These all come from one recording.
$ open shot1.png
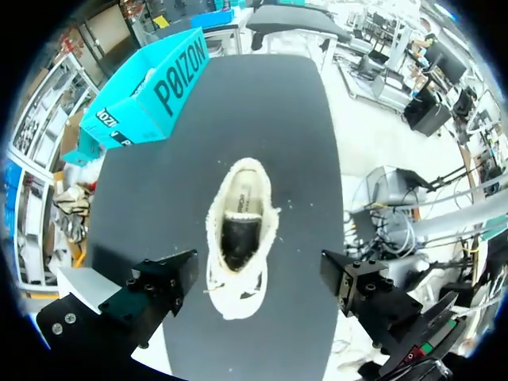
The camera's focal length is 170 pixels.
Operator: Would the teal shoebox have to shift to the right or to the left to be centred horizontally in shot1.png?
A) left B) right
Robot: B)
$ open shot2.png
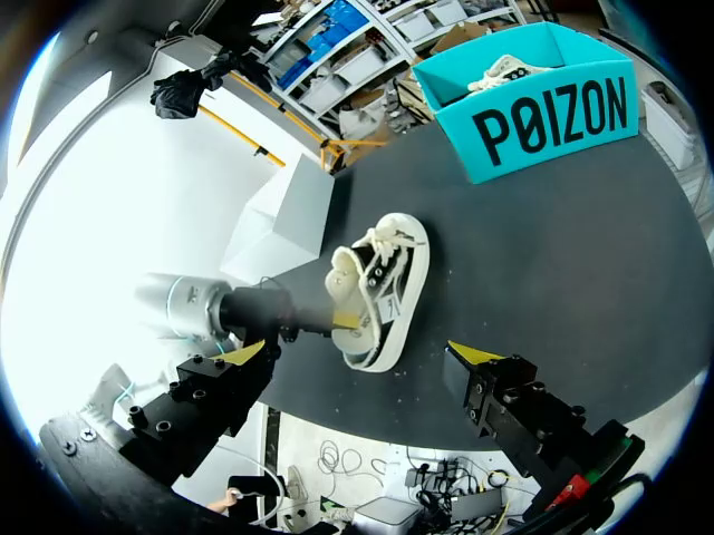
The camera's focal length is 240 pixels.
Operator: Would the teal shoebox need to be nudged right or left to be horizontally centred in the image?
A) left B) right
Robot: A)
